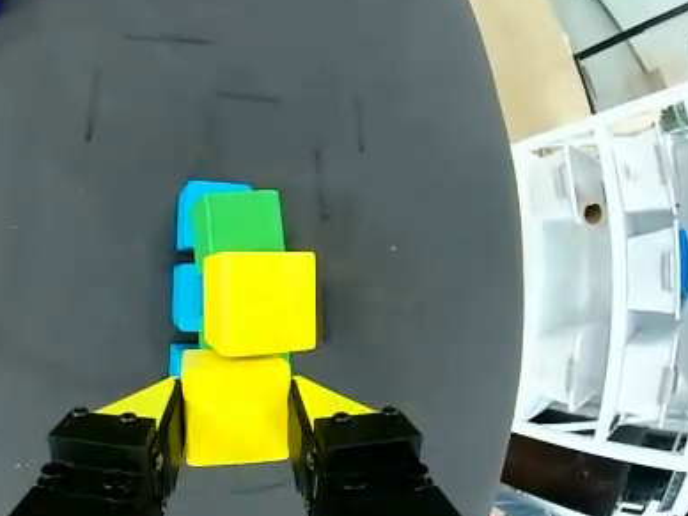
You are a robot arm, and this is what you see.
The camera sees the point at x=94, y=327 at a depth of 14.9 cm.
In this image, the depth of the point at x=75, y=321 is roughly 14.4 cm.
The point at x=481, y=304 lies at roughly 28.8 cm from the camera.
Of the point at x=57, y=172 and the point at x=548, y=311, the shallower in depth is the point at x=57, y=172.
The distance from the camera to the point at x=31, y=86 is 13.2 cm.
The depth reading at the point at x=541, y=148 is 131.2 cm.
